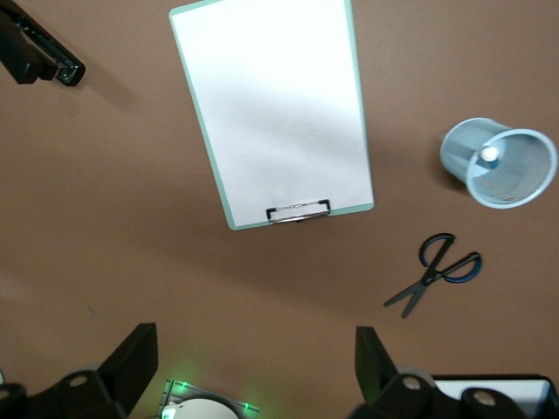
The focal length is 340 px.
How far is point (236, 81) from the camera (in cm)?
44.5
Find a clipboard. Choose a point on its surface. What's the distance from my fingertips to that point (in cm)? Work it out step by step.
Where the fingertips would meet: at (259, 334), depth ≈ 16.4 cm
Clipboard: at (271, 65), depth ≈ 43.4 cm
Ahead = object depth - fingertip depth = 43.4 - 16.4 = 27.0 cm
Right of the fingertips ≈ -0.3 cm
Down from the fingertips ≈ -24.7 cm
Distance = sqrt(ahead^2 + right^2 + down^2) = sqrt(27.0^2 + (-0.3)^2 + (-24.7)^2) = 36.6 cm
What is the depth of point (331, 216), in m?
0.51
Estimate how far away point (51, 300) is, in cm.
62.2
